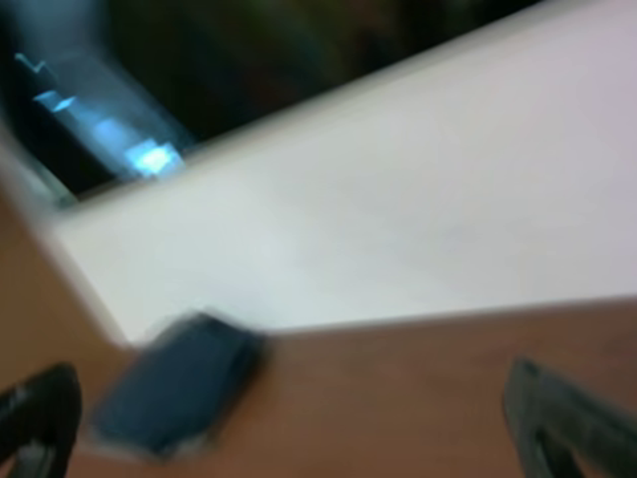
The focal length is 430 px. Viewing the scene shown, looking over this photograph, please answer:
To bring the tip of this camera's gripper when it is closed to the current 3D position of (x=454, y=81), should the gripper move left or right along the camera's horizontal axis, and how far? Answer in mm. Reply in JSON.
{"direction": "right", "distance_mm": 162}

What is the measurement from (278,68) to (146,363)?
553mm

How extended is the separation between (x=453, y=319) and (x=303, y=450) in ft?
0.95

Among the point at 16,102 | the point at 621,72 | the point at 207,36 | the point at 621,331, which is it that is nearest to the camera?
the point at 621,72

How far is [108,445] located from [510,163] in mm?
725

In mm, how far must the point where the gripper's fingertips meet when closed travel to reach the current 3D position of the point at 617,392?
504

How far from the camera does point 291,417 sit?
2.016ft

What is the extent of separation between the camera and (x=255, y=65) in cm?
60.7

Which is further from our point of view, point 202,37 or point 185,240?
point 185,240

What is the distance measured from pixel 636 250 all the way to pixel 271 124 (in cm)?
48.8

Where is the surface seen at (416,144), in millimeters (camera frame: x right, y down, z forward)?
(122, -120, 554)

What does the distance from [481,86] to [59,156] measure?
0.77 metres

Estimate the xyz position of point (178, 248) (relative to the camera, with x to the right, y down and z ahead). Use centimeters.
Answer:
(-26.7, 1.9, 80.4)

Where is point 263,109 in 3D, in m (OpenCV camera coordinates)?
(-0.082, -0.191, 0.632)

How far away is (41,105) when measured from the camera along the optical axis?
2.514 feet

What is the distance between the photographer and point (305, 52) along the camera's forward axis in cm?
57.5

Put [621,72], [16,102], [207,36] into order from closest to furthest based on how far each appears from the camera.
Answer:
[621,72], [207,36], [16,102]

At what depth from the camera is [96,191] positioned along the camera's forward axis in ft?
2.77

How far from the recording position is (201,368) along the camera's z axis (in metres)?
0.70

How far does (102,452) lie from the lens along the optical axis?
0.69m

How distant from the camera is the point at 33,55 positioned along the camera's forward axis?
713mm

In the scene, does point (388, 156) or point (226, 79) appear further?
point (226, 79)

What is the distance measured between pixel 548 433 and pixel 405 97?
50.0cm

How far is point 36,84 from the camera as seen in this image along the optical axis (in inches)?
29.26

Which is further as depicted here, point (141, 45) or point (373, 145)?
point (141, 45)

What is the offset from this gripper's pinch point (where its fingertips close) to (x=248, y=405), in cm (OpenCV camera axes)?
(-10.4, 22.9, 57.9)

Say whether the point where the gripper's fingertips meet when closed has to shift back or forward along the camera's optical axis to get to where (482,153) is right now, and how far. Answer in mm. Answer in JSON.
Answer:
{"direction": "forward", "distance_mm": 439}
